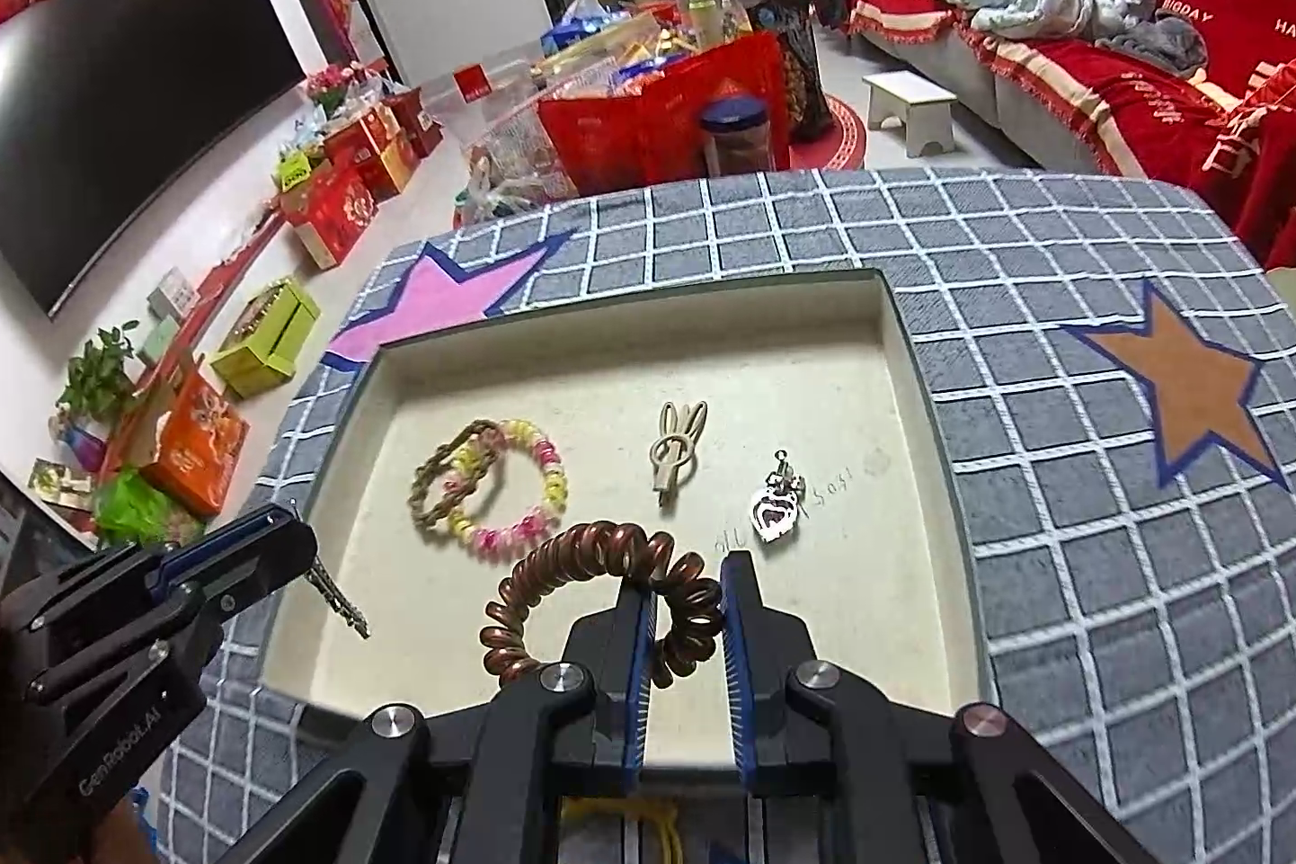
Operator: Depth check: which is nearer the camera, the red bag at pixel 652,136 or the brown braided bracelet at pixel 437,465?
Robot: the brown braided bracelet
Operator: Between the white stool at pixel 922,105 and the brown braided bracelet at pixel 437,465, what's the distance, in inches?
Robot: roughly 63.3 inches
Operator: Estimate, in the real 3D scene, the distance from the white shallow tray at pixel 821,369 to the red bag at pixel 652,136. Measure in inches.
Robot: roughly 19.8 inches
